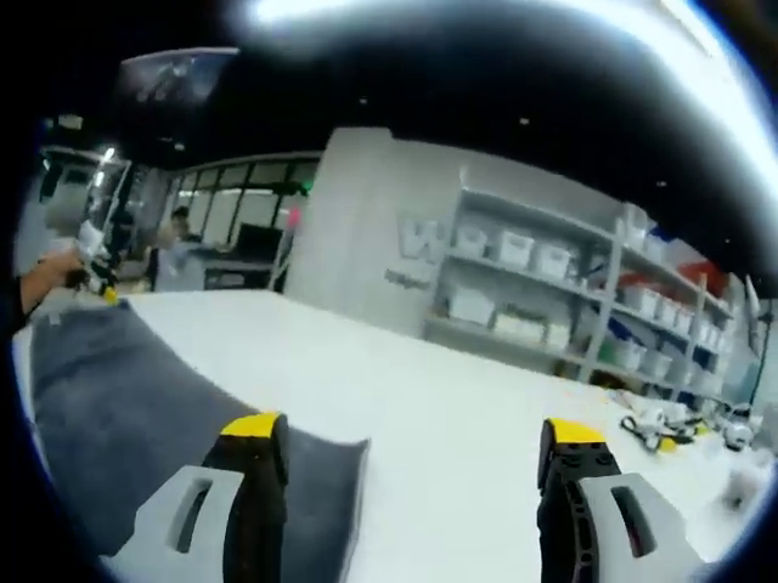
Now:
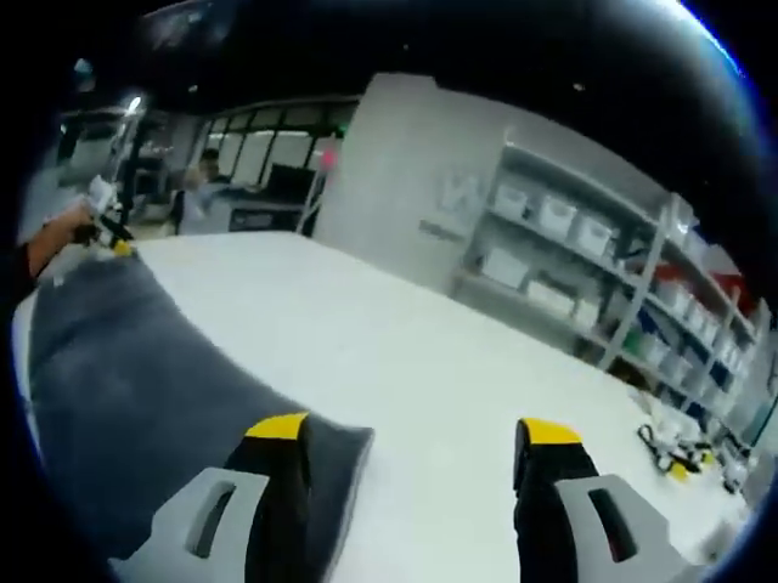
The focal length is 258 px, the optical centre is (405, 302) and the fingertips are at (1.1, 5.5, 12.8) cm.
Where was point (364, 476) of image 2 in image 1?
[366, 486]
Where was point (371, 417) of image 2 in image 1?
[367, 434]
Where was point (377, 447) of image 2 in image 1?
[375, 459]
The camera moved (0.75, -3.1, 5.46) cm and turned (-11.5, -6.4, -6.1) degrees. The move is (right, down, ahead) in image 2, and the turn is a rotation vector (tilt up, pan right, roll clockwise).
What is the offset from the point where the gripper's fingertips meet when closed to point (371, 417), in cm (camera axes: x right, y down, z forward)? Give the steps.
Match in image 1: (367, 434)
Lens distortion: too large to triangulate
Depth by eye ≈ 29.0 cm
Right of the camera ≈ -4.2 cm
Down from the camera ≈ 13.9 cm
Offset = (right, down, depth) − fingertips = (-4.2, 13.9, 29.0) − (1.1, 5.5, 12.8) = (-5.3, 8.4, 16.2) cm
Would closing now pinch that exact spot? no
